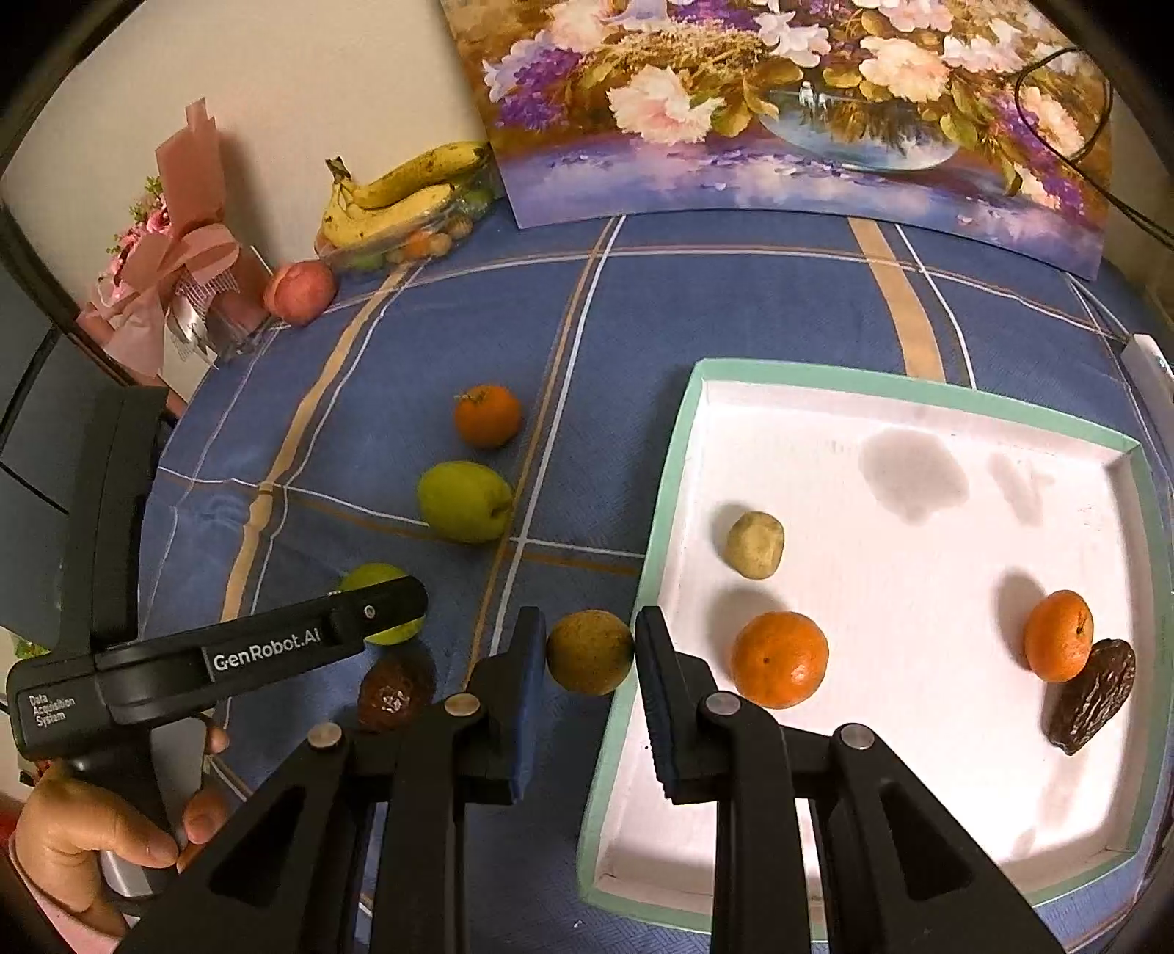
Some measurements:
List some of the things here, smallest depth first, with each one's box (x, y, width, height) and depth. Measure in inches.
1. small beige longan: [723, 511, 61, 69], 6.3 in
2. yellow banana: [351, 142, 138, 68], 12.4 in
3. yellow banana: [321, 159, 135, 89], 14.3 in
4. clear plastic fruit container: [315, 161, 189, 115], 14.4 in
5. red peach: [263, 260, 74, 67], 15.1 in

